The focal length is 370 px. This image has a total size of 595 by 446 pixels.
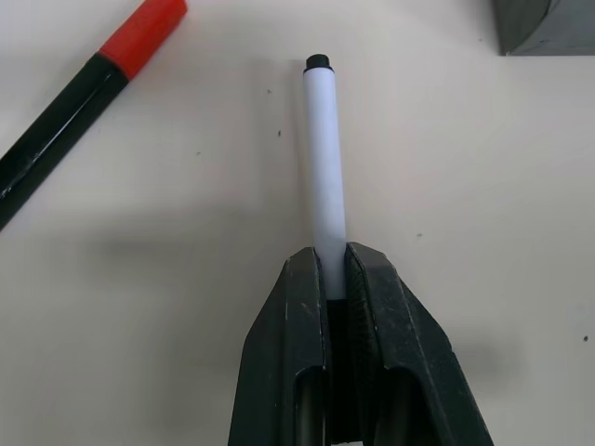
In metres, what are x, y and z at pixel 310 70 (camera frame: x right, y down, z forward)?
(0.003, -0.042, 0.099)

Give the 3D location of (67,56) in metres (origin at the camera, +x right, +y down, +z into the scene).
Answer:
(-0.080, -0.059, 0.125)

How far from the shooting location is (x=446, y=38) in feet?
0.430

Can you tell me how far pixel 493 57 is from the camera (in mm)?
130

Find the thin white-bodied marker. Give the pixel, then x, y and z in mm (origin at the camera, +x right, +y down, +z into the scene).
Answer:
(324, 186), at (7, -10, 95)

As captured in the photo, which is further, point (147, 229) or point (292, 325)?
point (147, 229)

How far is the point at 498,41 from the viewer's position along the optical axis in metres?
0.131

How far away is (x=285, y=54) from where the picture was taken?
126mm

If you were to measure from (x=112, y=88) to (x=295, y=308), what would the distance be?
3.81 inches

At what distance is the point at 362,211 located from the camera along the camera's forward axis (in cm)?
11.2

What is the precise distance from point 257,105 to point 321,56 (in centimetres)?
2.9

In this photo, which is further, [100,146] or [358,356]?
[100,146]

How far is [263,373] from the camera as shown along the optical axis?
61mm

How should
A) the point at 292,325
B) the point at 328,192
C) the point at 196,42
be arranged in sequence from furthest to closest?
the point at 196,42
the point at 328,192
the point at 292,325

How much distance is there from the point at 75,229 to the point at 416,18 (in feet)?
0.450

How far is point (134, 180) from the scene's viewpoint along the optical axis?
0.115m

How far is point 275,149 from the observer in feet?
0.385
